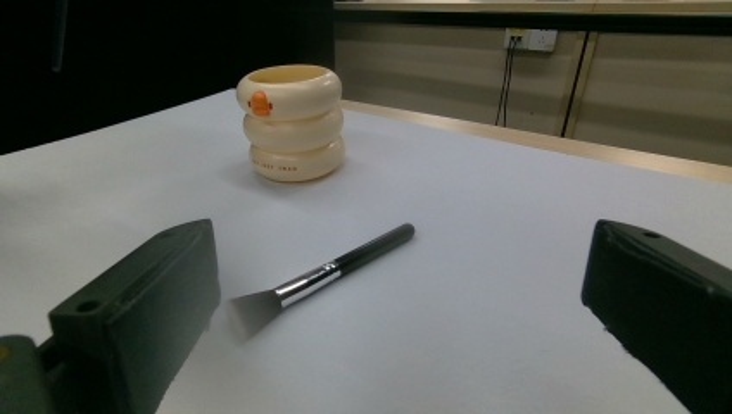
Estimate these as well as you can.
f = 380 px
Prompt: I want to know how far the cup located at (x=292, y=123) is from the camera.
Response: Estimated at 346 millimetres.

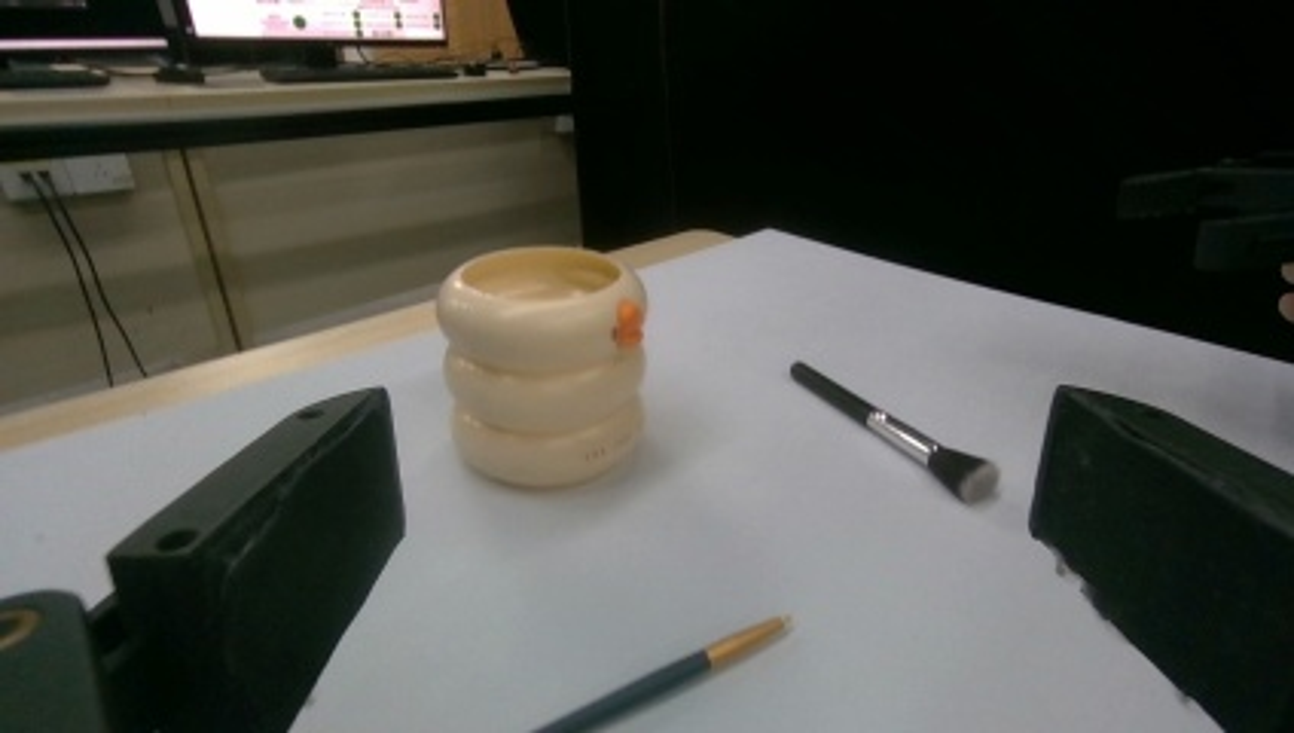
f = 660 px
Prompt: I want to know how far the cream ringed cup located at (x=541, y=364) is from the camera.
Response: Estimated at 294 millimetres.

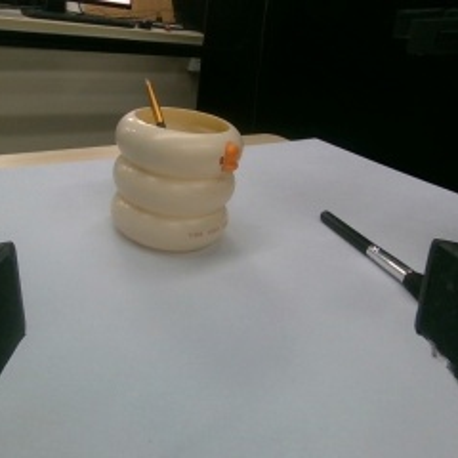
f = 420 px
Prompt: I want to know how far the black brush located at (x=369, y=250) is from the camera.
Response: Estimated at 372 millimetres.

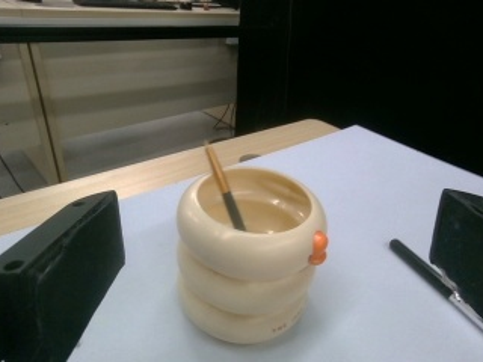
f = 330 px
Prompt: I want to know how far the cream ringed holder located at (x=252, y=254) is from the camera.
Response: Estimated at 185 millimetres.

